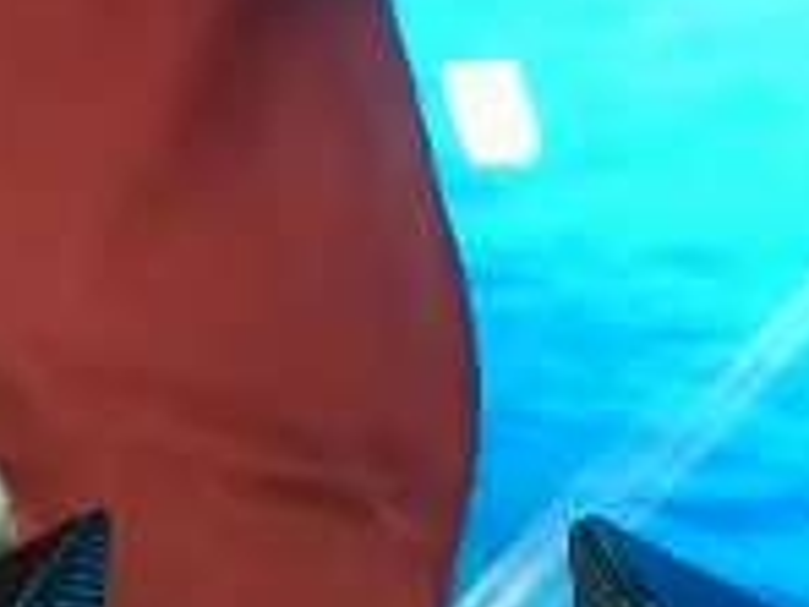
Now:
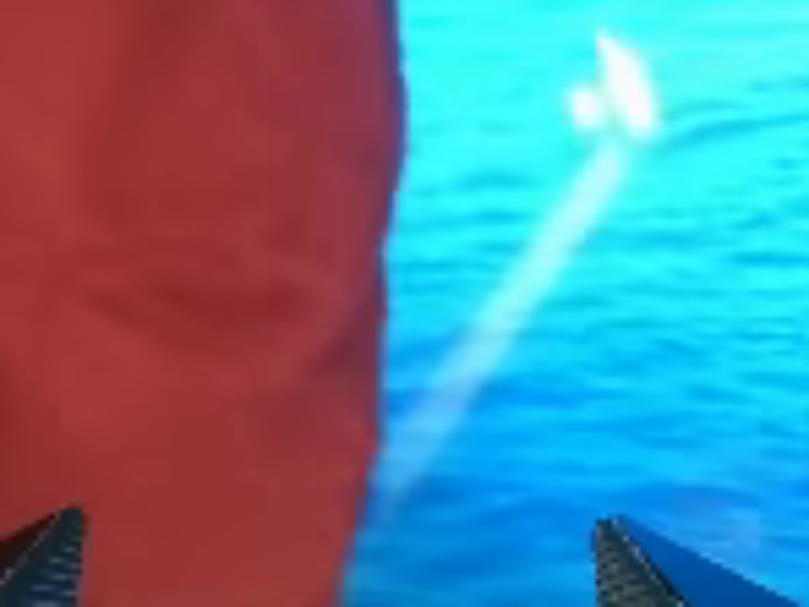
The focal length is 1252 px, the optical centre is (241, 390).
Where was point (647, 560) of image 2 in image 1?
on the gripper
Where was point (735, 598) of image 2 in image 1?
on the gripper
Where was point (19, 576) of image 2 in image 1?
on the gripper
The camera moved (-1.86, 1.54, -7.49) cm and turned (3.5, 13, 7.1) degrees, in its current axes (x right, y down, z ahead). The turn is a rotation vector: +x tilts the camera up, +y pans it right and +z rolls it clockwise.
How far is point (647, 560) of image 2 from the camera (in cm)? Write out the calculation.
In image 1: it moves with the camera, so can't triangulate
Estimated depth: about 15.6 cm
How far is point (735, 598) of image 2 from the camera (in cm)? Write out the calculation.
In image 1: it moves with the camera, so can't triangulate
Estimated depth: about 14.5 cm
